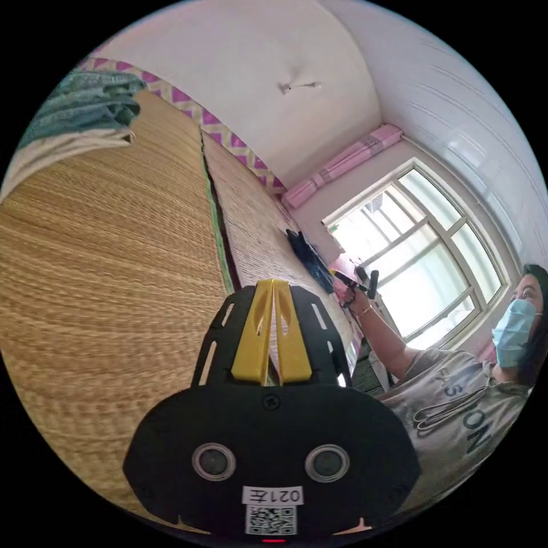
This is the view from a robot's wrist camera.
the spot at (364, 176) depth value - 341.9 centimetres
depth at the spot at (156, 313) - 30.3 centimetres
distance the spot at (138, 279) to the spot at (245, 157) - 416.8 centimetres
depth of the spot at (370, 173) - 333.3 centimetres
